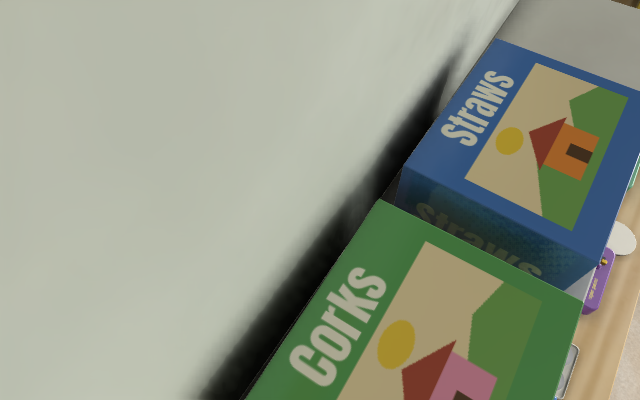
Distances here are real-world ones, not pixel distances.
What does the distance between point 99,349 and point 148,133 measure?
87mm

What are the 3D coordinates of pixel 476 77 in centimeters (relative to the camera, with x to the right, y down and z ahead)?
(15.1, -11.8, 41.2)

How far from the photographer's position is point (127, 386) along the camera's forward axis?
18.9cm

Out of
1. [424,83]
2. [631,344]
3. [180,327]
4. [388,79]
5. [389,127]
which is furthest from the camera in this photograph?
[631,344]

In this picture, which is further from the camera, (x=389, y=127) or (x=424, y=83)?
(x=424, y=83)

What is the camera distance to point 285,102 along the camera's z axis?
0.189 metres

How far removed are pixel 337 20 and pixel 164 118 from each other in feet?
0.334

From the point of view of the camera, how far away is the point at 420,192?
370mm

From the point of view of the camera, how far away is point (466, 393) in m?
0.263

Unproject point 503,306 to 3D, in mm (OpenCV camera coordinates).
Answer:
(125, 73, 292)

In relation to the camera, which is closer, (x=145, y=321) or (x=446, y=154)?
(x=145, y=321)

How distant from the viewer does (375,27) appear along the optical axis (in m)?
0.235

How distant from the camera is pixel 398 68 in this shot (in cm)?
30.6

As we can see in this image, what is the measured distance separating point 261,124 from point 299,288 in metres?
0.210

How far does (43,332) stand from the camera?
5.10 inches

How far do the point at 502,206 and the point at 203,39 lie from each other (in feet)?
0.908

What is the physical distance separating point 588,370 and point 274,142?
42.57 inches

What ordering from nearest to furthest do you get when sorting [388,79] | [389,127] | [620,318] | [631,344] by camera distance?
[388,79] < [389,127] < [620,318] < [631,344]

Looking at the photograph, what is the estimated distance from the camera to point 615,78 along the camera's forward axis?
1.855 feet

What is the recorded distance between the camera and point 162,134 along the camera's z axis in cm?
13.3

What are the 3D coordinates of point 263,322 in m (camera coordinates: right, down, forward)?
(-0.042, 0.091, 0.319)

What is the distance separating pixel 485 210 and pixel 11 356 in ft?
1.014
